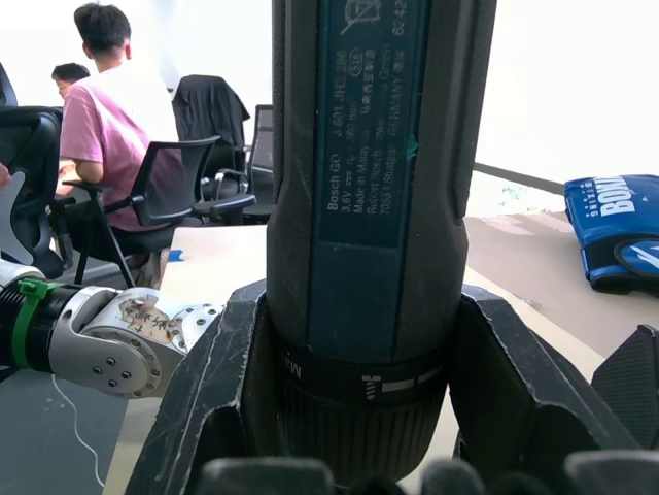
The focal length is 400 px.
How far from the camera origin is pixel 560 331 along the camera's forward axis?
394mm

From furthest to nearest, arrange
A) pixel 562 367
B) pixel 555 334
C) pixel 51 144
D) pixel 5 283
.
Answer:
pixel 51 144 → pixel 555 334 → pixel 5 283 → pixel 562 367

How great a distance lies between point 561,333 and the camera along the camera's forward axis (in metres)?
0.389

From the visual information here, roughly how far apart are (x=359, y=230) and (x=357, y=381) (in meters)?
0.027

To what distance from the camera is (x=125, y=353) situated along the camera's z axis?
0.231 metres

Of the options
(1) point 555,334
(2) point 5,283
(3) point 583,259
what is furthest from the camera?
(3) point 583,259

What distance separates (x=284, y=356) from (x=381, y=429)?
2.3 centimetres

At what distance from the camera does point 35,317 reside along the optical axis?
235 mm

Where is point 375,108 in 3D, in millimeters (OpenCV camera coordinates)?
(6, -20, 60)

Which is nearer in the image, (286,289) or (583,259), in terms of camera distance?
(286,289)

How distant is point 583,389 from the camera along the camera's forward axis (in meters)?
0.059

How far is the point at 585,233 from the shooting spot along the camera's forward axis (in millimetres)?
570

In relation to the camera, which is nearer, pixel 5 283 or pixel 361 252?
pixel 361 252

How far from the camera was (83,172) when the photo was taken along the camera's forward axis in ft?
4.741

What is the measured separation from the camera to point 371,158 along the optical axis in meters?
0.062

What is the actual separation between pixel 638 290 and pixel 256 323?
0.572m

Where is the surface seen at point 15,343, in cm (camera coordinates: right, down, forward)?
(-18.5, 5.8, 23.4)

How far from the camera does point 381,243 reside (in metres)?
0.064

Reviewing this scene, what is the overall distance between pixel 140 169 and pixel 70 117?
0.275 m

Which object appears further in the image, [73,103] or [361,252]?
[73,103]

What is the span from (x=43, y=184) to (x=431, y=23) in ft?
4.638

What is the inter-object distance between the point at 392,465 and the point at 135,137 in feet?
5.326

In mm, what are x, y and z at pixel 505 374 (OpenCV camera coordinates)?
(26, 20, 62)
